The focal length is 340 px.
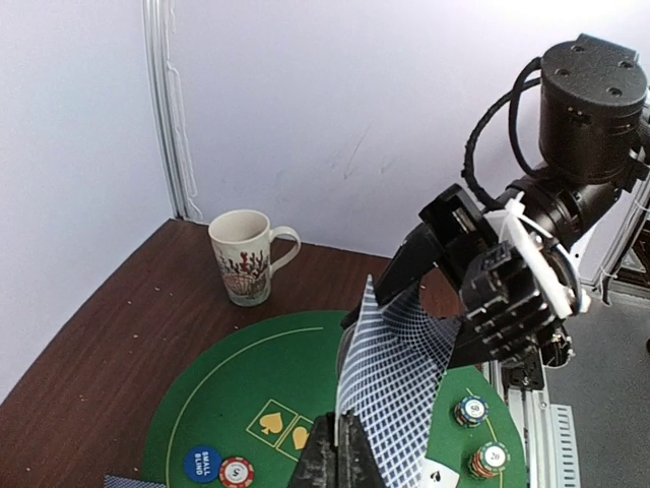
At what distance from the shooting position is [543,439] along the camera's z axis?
0.361 m

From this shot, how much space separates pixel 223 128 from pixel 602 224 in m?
0.813

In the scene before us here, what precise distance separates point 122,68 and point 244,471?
0.710 m

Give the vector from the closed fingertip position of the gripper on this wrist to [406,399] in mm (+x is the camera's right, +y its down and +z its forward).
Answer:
(31, 11, 46)

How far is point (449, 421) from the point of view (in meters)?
0.397

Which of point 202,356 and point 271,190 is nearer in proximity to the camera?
point 202,356

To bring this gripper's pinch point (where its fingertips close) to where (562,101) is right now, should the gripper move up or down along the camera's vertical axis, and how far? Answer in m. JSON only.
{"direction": "up", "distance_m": 0.122}

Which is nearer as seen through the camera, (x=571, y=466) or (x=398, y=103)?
(x=571, y=466)

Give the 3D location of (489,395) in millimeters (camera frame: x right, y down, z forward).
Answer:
(218, 200, 423)

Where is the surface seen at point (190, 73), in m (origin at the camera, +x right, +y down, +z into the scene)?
(-0.304, -0.379, 0.606)

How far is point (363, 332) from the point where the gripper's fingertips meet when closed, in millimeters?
60

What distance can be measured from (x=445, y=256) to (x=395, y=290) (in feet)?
0.108

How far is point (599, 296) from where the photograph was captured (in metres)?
0.585

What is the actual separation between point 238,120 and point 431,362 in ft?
2.081

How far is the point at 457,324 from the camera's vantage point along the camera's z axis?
19.5 centimetres

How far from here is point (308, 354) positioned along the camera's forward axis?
48.1cm

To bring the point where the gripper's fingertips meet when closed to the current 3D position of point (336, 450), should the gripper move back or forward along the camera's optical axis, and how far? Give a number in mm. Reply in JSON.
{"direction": "back", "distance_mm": 19}

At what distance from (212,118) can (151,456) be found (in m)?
0.630

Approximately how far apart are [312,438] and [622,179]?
242mm

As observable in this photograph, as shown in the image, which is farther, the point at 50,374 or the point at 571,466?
the point at 50,374

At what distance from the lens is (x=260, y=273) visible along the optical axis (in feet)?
1.696

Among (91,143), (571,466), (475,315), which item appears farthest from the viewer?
(91,143)

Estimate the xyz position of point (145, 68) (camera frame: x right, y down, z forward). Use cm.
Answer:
(-39.9, -39.1, 57.2)

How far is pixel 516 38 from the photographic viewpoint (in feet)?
1.402

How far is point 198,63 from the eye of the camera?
590 mm

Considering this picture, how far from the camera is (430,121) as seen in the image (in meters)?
0.554

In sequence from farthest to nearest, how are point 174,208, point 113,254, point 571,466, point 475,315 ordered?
point 174,208 → point 113,254 → point 571,466 → point 475,315
